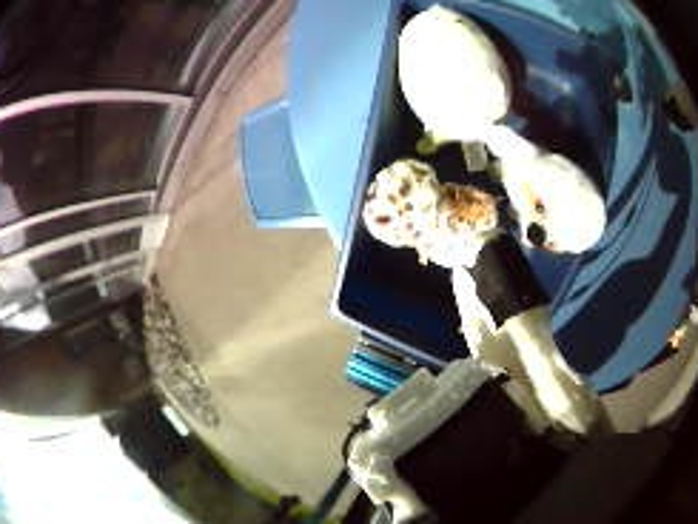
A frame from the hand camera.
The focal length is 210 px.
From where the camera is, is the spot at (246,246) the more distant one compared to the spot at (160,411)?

Nope

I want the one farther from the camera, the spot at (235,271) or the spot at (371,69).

The spot at (235,271)

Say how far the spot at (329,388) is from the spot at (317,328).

About 0.68m

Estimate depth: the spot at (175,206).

About 1.91m

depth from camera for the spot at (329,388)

About 1.79m

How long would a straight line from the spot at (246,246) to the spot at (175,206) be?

About 1.28m

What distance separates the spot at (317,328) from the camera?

About 1.57m

